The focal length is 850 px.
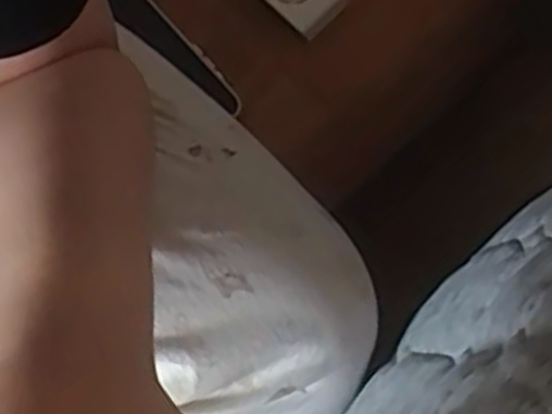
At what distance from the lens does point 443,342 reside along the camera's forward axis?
0.415 metres

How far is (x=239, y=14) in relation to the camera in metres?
0.634

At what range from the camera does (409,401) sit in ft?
1.293

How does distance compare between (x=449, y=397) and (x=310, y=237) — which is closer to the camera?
(x=449, y=397)

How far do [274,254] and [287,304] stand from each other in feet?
0.085

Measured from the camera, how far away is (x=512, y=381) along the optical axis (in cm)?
28.5

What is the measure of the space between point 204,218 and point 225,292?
1.52 inches

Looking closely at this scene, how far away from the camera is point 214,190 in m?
0.442

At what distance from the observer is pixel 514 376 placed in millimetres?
285

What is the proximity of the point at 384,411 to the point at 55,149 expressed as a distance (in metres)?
0.208

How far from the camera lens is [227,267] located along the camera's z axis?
424 mm

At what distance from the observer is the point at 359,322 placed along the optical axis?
450mm

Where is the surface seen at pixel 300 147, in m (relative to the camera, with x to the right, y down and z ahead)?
(0.017, -0.043, 0.615)

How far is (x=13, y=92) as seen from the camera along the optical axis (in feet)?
1.149

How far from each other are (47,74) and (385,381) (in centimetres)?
22.4

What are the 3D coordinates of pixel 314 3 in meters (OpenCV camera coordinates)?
(0.029, -0.153, 0.633)

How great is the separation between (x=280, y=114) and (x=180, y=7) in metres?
0.120

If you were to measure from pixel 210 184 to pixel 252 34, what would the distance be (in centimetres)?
22.2

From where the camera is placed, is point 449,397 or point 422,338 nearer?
point 449,397

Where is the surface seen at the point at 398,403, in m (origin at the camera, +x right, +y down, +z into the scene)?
(0.056, 0.090, 0.405)
